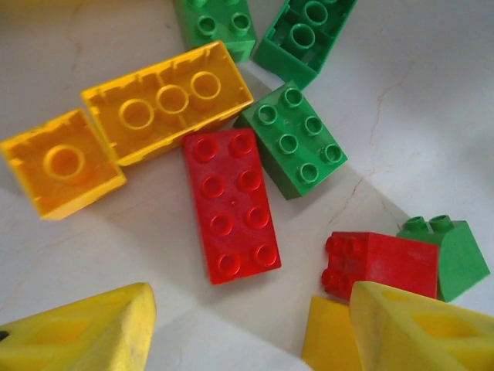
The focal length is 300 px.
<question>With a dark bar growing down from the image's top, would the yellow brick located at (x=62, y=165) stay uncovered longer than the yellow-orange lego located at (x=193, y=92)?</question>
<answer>Yes</answer>
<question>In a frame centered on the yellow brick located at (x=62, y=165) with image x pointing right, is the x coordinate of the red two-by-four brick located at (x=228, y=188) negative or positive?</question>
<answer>Positive</answer>
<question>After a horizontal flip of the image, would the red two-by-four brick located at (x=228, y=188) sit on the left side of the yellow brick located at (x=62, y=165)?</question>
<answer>Yes</answer>
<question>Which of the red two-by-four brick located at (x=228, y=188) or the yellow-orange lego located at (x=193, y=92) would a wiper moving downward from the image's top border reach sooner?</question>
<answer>The yellow-orange lego</answer>
